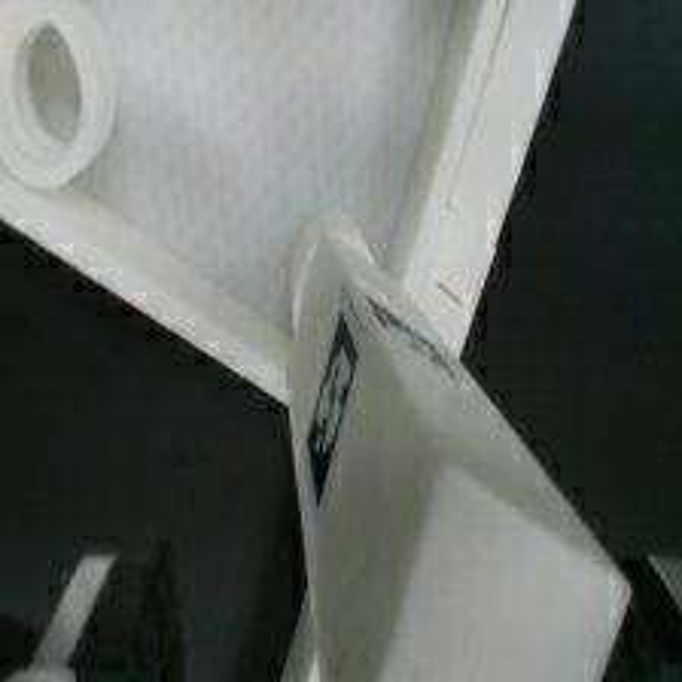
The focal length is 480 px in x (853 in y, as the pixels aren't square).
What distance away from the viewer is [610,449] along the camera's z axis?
0.234 meters

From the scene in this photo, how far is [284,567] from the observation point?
220mm

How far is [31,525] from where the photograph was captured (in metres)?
0.199

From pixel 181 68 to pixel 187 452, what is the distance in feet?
0.286

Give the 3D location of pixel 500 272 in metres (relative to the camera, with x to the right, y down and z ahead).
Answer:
(0.067, -0.015, 0.208)

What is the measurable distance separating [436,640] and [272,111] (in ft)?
0.467

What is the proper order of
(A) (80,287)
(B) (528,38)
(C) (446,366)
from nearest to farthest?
(C) (446,366), (B) (528,38), (A) (80,287)

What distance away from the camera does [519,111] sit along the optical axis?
0.545 ft

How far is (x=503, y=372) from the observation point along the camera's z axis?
0.217m

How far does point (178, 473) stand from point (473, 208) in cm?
13.4

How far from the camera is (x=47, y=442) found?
0.632ft

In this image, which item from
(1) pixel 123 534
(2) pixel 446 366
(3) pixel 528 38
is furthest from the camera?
(1) pixel 123 534

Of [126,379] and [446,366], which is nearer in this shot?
[446,366]

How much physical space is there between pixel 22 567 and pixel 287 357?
0.412 feet

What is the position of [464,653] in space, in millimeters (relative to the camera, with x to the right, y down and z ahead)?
(15, 23, 62)

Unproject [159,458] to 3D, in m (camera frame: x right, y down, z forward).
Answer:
(-0.078, 0.029, 0.201)

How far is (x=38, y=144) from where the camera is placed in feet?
0.516

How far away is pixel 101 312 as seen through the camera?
0.186 meters

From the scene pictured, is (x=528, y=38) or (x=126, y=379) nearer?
(x=528, y=38)

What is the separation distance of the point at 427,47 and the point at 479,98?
29 millimetres

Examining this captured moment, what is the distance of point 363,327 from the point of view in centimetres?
8.0

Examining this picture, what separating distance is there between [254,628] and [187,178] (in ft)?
0.392

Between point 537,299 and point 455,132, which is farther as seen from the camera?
point 537,299
